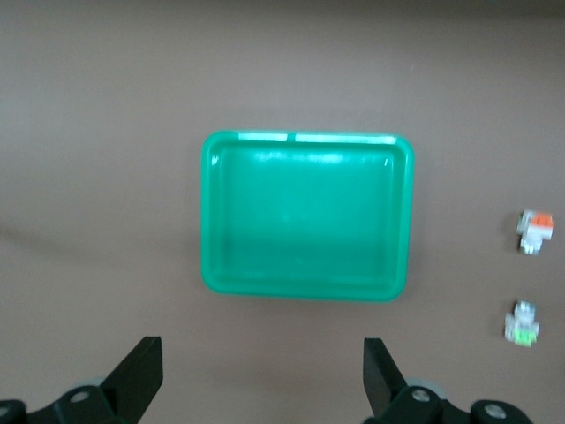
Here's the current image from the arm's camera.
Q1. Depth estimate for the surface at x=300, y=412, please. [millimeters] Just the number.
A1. 605

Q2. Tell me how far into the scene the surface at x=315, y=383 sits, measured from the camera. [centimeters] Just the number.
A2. 59.8

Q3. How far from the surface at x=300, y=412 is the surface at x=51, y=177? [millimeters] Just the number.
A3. 604

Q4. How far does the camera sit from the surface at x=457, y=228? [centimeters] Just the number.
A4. 55.6

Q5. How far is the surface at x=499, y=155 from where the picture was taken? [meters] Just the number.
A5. 0.540

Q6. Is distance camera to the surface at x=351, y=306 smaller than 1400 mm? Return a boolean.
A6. True

